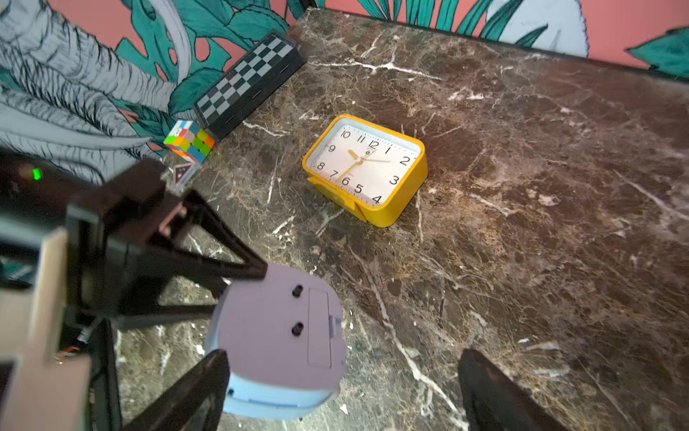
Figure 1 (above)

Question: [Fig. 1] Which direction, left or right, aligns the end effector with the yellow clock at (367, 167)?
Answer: right

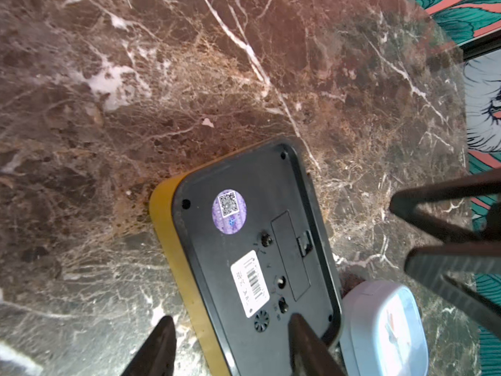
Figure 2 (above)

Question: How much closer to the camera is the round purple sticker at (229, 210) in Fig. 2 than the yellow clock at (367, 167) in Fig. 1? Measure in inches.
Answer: 6.6 inches

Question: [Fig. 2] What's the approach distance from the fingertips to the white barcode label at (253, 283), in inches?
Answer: 1.7 inches

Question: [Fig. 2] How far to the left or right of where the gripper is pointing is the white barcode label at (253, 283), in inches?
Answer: right 0.5 inches

